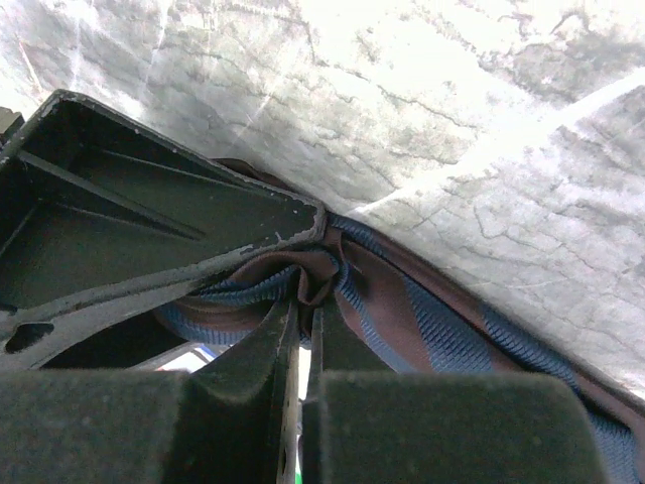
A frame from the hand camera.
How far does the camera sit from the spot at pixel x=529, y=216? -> Approximately 94 millimetres
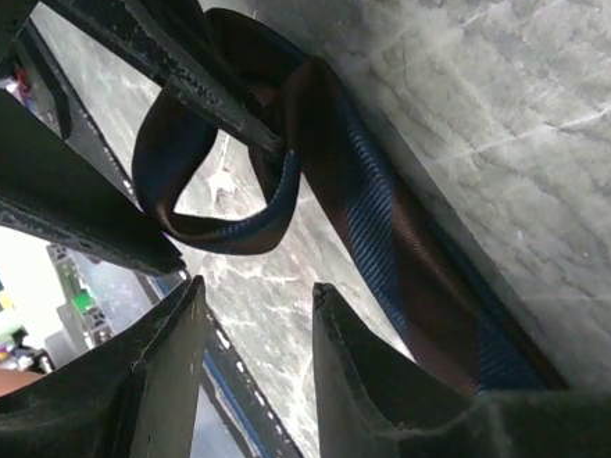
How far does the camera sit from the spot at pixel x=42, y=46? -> Approximately 427 millimetres
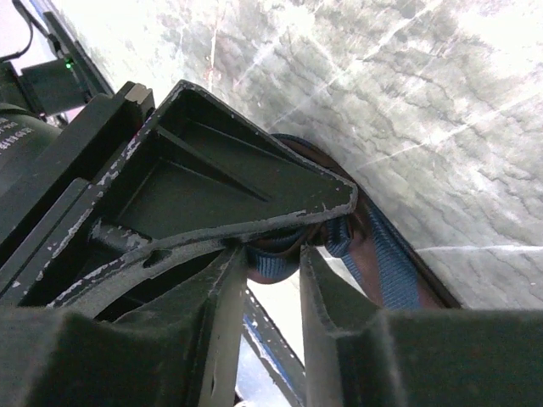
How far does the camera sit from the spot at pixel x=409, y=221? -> Approximately 140 millimetres
